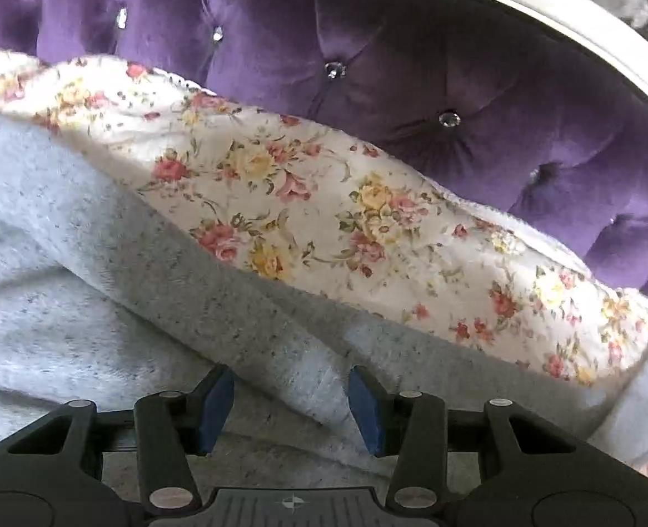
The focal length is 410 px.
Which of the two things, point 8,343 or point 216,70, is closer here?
point 8,343

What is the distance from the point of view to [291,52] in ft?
0.947

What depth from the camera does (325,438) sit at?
0.170 metres

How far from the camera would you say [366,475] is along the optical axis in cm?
17.3

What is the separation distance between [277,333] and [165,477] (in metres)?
0.092

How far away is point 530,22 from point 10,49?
0.466m

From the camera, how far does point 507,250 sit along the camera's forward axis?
30.9cm

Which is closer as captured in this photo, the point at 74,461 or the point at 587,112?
the point at 74,461

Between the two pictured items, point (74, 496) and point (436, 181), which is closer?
point (74, 496)

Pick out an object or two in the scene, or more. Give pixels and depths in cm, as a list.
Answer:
- floral bedspread [297, 188]: 27.9 cm

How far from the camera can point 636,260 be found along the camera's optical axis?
0.341 meters

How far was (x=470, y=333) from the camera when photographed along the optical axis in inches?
10.20

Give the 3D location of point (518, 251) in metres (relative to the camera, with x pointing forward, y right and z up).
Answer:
(0.311, 0.158, 0.011)

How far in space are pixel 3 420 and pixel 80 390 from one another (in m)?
0.049

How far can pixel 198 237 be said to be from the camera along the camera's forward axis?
235 mm

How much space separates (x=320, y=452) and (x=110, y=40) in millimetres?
367

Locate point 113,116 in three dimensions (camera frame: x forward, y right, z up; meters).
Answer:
(0.271, -0.157, 0.114)

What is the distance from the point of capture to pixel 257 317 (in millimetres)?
152
